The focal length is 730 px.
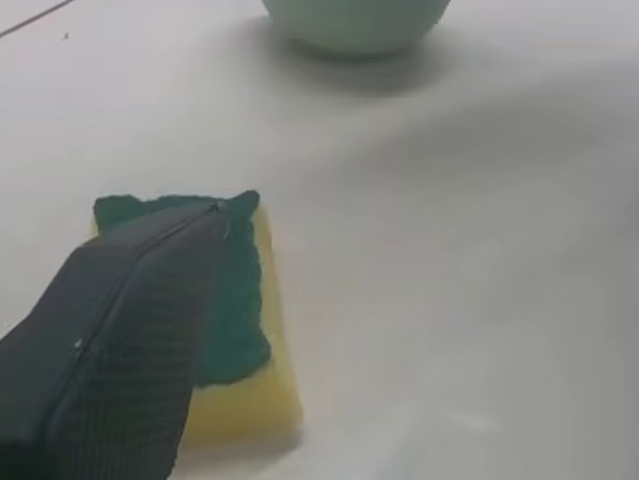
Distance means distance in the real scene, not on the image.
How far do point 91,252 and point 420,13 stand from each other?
354mm

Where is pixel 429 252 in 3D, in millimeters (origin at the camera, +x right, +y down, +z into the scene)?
(46, 5, 300)

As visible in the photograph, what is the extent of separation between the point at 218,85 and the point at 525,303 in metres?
0.21

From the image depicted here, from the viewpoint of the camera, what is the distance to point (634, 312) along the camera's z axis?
27.4 centimetres

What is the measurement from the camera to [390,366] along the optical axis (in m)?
0.25

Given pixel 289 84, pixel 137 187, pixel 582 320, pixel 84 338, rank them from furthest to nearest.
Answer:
pixel 289 84
pixel 137 187
pixel 582 320
pixel 84 338

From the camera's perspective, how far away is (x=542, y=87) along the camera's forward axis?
1.356ft

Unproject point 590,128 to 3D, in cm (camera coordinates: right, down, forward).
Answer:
(14.7, -6.1, 38.0)

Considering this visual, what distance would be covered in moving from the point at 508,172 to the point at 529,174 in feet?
0.03

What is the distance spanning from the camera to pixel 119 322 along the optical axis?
0.233ft

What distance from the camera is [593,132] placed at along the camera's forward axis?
1.237 feet

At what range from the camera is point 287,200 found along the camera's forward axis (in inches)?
12.79

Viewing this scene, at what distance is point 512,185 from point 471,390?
12.6cm

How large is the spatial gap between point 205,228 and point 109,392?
1.21 inches

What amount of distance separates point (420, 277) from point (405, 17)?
0.583 feet

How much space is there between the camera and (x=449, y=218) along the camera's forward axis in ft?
1.04

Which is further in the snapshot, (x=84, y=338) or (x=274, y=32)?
(x=274, y=32)

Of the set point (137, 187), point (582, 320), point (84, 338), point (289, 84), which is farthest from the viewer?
point (289, 84)

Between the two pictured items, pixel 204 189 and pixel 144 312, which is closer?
pixel 144 312

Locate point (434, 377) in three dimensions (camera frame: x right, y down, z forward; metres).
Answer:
(0.040, 0.047, 0.250)

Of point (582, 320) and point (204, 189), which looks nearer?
point (582, 320)

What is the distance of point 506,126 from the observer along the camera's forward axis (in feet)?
1.25

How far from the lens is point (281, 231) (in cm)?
30.9
